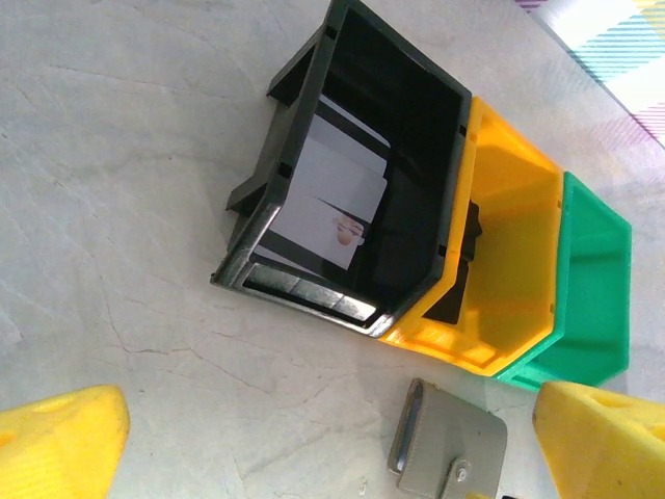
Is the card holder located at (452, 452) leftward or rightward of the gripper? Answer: I'm going with right.
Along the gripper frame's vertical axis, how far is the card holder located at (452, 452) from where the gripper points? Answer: The gripper should go 204mm down.
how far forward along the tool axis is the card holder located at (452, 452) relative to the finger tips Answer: 144mm in the pointing direction.
